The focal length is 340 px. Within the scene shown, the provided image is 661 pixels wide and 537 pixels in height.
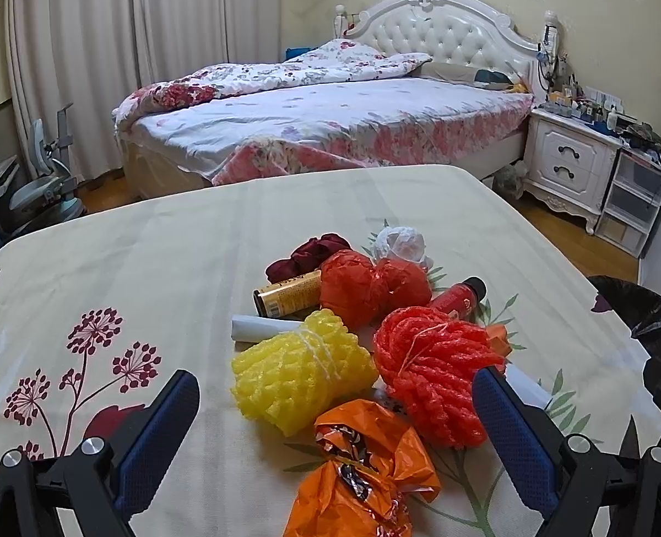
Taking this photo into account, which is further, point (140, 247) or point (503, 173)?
point (503, 173)

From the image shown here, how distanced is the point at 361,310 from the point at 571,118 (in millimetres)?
1936

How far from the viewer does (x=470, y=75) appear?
1589mm

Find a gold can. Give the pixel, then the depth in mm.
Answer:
(288, 293), 225 mm

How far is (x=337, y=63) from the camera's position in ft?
6.807

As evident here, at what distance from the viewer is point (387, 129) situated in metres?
0.811

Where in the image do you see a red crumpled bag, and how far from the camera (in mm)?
[368, 285], 204 mm

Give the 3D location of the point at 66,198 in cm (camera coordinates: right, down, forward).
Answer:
(-176.3, -48.7, 171.5)

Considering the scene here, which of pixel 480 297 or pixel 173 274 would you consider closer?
pixel 480 297

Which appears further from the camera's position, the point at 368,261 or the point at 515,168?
the point at 515,168

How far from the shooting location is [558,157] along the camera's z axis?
1.422m

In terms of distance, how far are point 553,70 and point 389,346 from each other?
2197mm

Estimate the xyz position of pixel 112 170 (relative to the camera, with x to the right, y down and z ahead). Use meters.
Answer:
(-1.802, -0.826, 2.297)

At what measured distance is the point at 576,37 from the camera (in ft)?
4.112

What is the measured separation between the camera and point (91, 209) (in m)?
1.922

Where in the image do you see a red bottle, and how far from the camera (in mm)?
[459,296], 213 mm

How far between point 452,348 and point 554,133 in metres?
1.819

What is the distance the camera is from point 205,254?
30.3 cm

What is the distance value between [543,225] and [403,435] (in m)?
1.787

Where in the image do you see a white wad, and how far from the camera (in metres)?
[401,243], 0.244 metres

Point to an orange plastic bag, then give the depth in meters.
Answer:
(363, 488), 0.107 meters

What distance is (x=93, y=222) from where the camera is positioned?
381 millimetres

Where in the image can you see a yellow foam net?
(302, 373)
